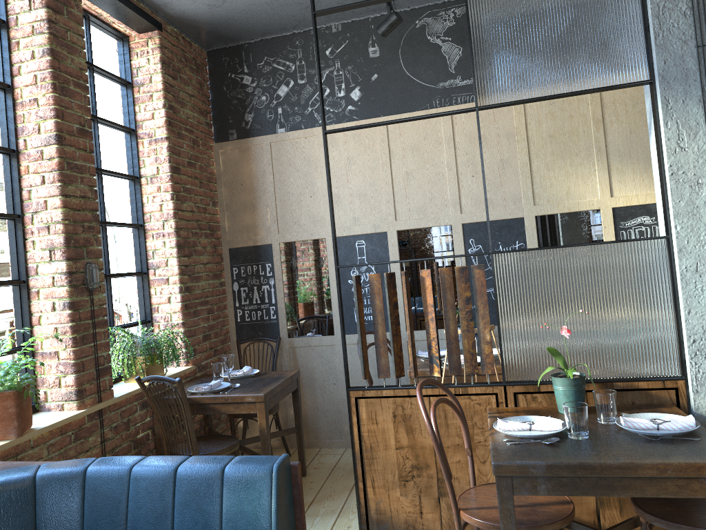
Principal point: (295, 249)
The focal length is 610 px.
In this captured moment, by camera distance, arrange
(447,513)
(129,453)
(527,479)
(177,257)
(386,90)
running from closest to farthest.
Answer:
(527,479) → (447,513) → (129,453) → (177,257) → (386,90)

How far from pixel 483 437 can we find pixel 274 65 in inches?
132

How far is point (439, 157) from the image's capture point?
14.9 feet

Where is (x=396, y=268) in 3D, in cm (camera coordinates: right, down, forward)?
(77, 15, 462)

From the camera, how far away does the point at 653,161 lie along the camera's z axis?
8.85 ft

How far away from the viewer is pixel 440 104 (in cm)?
456

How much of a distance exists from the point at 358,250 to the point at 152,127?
5.88 ft

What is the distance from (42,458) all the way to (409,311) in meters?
1.83

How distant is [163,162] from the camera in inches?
169

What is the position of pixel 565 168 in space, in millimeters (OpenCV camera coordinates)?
(1907, -575, 4299)

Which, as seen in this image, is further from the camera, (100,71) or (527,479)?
(100,71)

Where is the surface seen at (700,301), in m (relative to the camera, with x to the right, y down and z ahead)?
(1.66, 0.21, 2.49)

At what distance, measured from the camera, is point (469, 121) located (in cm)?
448

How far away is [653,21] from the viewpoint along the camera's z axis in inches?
100

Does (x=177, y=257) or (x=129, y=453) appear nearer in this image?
(x=129, y=453)

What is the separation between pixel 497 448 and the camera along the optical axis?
2176mm

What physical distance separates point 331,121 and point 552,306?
102 inches

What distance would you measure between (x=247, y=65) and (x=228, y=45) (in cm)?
23

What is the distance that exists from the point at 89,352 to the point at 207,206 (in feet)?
6.30

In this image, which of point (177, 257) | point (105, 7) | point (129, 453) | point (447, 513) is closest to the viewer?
point (447, 513)

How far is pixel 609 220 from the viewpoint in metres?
4.21

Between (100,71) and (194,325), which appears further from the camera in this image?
(194,325)

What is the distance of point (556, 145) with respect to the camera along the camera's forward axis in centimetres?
431
